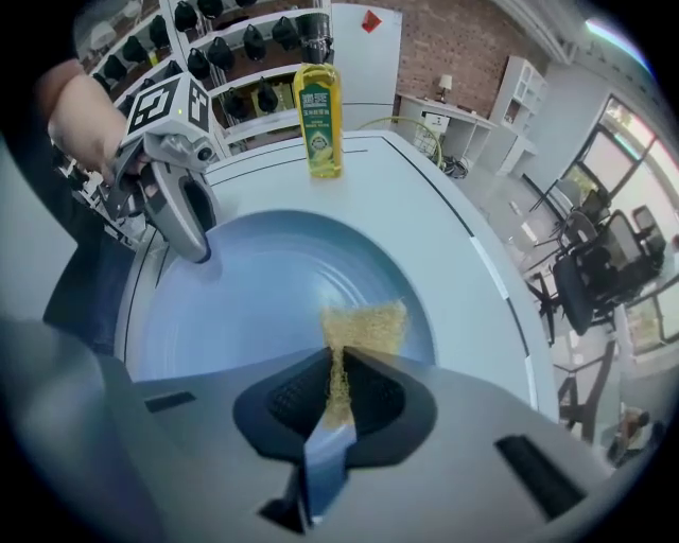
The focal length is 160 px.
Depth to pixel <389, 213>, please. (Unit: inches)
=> Pixel <389, 213> lies at roughly 7.3in from the camera.
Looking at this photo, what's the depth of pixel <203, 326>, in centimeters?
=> The z-distance from the camera to pixel <203, 326> is 12.6cm.
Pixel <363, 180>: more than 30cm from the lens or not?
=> No
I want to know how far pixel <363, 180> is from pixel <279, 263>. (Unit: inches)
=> Pixel <363, 180> and pixel <279, 263> sit about 6.7in from each other.
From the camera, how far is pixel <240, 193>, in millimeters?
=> Pixel <240, 193> is at a depth of 223mm.
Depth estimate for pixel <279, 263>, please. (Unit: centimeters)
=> The depth of pixel <279, 263> is 14.7cm.
